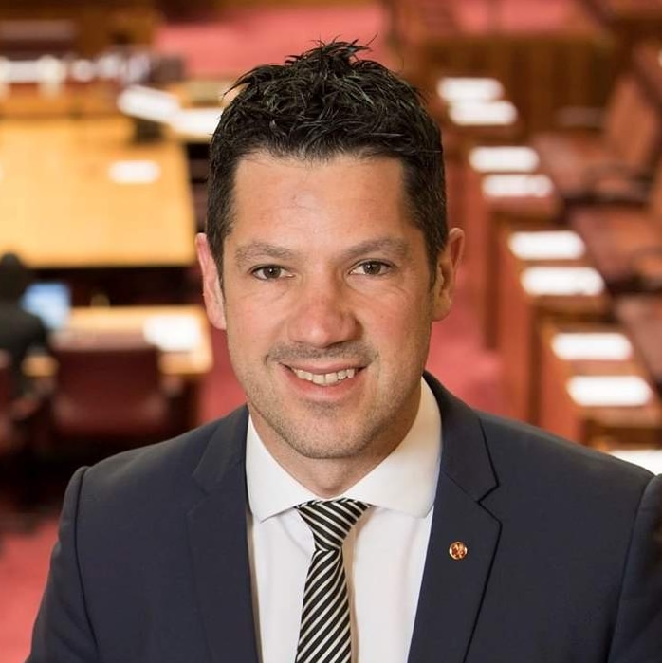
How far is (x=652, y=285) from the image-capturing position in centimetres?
720

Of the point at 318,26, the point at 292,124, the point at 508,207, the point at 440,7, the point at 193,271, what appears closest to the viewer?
the point at 292,124

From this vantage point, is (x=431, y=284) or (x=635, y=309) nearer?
(x=431, y=284)

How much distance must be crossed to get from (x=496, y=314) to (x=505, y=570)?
628cm

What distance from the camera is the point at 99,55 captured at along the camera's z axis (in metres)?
12.2

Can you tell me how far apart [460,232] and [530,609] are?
1.47 ft

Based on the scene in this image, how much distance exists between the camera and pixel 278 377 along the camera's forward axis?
6.09 ft

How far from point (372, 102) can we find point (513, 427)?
0.46 m

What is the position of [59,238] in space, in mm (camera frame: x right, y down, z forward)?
(-1333, -456, 8445)

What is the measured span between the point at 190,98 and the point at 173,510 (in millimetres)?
9163

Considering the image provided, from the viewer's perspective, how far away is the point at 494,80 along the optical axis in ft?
35.3

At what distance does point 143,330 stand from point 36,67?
453cm

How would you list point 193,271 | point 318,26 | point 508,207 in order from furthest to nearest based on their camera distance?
1. point 318,26
2. point 193,271
3. point 508,207

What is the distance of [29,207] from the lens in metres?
8.97

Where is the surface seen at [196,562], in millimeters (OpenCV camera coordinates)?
(-156, 269, 1997)

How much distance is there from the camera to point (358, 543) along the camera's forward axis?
78.1 inches

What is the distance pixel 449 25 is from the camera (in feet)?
37.9

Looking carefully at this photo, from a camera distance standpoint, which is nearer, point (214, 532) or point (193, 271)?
point (214, 532)

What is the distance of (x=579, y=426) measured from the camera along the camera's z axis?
18.0 feet

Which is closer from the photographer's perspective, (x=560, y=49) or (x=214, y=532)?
(x=214, y=532)

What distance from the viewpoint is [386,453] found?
1974mm

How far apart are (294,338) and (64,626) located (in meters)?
0.47

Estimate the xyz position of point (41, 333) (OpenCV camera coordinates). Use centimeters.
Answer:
(-115, 1, 685)
